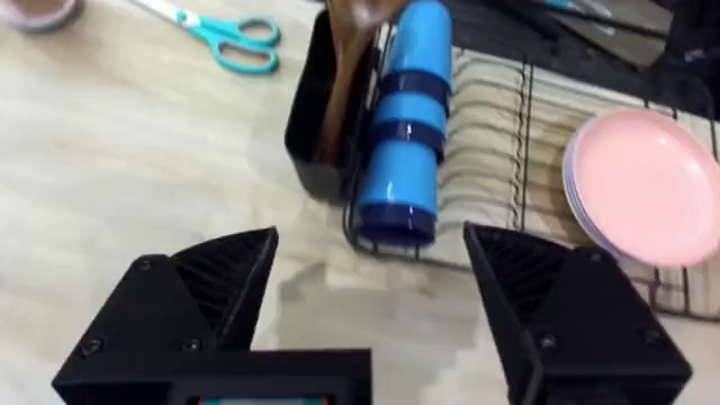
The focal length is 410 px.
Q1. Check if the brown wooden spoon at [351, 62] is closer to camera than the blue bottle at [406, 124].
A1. yep

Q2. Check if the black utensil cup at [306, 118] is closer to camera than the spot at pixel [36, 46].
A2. yep

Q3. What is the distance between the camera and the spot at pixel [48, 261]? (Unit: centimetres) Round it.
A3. Around 38 cm.

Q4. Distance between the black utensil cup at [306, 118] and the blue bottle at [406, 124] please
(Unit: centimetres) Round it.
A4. Somewhere around 9 cm.

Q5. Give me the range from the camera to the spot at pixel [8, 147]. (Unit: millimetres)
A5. It's 404 mm away.

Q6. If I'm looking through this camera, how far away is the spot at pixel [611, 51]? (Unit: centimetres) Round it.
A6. I'd estimate 172 cm.

